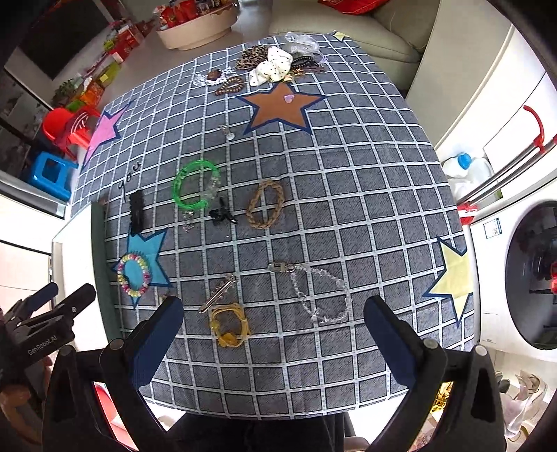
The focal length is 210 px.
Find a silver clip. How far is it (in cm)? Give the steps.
Location: (279, 267)
Edge pixels: (267, 267), (295, 267)
Apparent size = 295 - 267 = 28 px
True size ~ 3.3 cm
Depth = focal length * true size / apparent size = 210 * 3.3 / 28 = 24.8 cm
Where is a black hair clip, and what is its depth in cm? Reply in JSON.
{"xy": [219, 214], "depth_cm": 26.6}
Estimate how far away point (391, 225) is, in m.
0.246
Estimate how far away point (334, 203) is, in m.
0.263
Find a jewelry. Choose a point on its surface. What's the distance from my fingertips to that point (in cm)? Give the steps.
Where the fingertips would meet: at (274, 296), depth ~ 12.9 cm
Jewelry: at (318, 314), depth ~ 23.3 cm
Forward = object depth - fingertip depth = 23.3 - 12.9 = 10.4 cm
Right of the fingertips ~ 5.1 cm
Down from the fingertips ~ 5.3 cm
Distance = sqrt(forward**2 + right**2 + down**2) = sqrt(10.4**2 + 5.1**2 + 5.3**2) = 12.7 cm
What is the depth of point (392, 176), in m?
0.259
